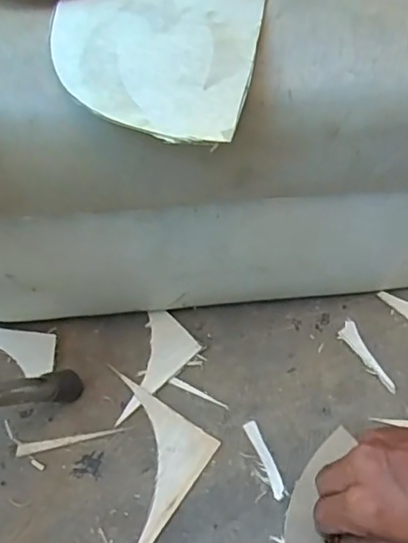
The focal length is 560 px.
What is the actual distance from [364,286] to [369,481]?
0.936 ft

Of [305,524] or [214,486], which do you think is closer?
[305,524]

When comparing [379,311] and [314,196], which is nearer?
[314,196]

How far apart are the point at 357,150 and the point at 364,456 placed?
21.7 cm

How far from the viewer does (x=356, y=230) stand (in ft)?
1.65

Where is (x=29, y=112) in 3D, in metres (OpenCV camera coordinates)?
(-0.123, -0.113, 0.399)

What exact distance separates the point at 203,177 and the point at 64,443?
0.953 ft

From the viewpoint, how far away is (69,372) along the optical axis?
56.7cm

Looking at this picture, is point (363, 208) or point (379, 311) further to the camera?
point (379, 311)

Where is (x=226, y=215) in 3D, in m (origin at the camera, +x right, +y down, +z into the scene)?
(0.020, -0.047, 0.480)

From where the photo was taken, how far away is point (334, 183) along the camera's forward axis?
1.484 feet

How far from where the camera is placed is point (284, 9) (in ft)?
1.35

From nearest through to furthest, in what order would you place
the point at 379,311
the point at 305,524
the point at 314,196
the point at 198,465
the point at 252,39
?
the point at 252,39 < the point at 305,524 < the point at 314,196 < the point at 198,465 < the point at 379,311

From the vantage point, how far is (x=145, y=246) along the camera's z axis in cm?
50.8

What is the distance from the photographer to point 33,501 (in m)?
0.52

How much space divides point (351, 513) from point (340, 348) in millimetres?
241

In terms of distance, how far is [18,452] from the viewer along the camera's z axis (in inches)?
21.33

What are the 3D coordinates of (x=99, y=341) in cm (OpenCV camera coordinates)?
(-11.1, 7.4, 60.8)

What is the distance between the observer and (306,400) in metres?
0.55

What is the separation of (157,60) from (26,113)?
0.331 feet

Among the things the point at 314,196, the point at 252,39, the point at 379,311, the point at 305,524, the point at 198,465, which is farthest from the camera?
the point at 379,311

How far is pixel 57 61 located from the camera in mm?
384

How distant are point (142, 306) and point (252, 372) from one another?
0.13m
